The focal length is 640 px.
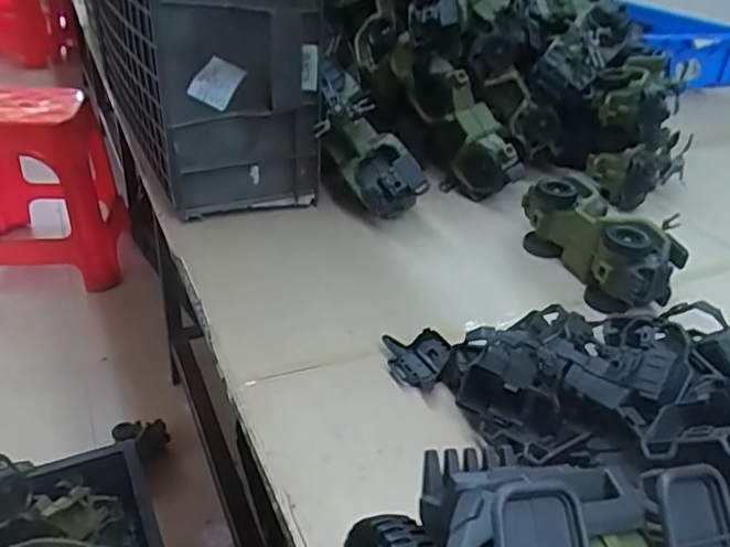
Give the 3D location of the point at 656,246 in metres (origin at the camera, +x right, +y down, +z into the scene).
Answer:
(0.279, -0.026, 0.607)

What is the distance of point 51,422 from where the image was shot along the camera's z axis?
61.93 inches

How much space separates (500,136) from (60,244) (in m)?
1.29

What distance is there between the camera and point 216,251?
76.0 centimetres

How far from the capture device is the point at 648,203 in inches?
33.99

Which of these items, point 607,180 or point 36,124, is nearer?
point 607,180

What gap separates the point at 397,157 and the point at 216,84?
212 millimetres

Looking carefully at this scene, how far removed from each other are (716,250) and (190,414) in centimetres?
108.9

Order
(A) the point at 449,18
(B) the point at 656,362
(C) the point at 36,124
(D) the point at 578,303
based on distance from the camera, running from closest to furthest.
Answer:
1. (B) the point at 656,362
2. (D) the point at 578,303
3. (A) the point at 449,18
4. (C) the point at 36,124

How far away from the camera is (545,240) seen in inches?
28.02

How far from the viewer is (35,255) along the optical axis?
166.2 centimetres

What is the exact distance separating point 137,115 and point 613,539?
2.569ft

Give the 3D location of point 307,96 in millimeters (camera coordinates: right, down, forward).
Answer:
(-64, -194, 697)

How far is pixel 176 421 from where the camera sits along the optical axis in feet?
4.56

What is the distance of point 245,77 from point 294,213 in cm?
17.1

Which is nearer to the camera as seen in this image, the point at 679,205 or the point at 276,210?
the point at 276,210

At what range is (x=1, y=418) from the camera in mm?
1531

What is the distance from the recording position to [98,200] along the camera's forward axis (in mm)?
1799

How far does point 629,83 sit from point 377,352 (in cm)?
56.8

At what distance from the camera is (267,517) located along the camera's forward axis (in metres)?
1.16

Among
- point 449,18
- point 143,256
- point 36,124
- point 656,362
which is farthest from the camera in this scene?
point 143,256

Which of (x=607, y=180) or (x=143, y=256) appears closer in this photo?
(x=607, y=180)

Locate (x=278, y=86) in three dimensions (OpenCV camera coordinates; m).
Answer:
(-0.089, -0.193, 0.654)
